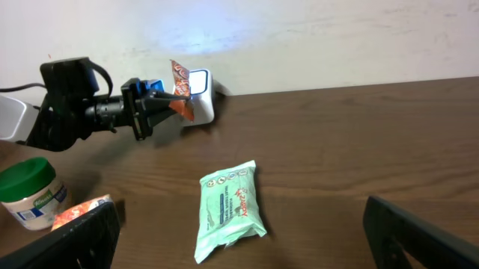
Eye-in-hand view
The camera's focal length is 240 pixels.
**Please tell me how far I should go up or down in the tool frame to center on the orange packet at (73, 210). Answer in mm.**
Shift 154 mm down.

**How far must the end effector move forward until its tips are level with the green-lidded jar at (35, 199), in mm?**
176 mm or so.

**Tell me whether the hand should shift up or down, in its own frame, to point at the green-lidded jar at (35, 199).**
Move down.

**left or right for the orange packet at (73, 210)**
Left, judging by the image.

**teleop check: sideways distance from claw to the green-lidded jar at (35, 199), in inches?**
That's 10.4 in left.

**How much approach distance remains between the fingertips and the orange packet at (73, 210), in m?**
Approx. 0.174 m.

